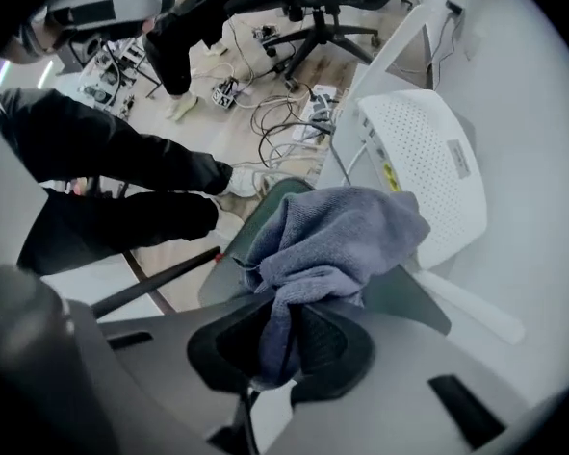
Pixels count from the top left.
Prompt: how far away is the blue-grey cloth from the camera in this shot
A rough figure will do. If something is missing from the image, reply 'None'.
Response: Close to 96 millimeters.

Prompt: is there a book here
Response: no

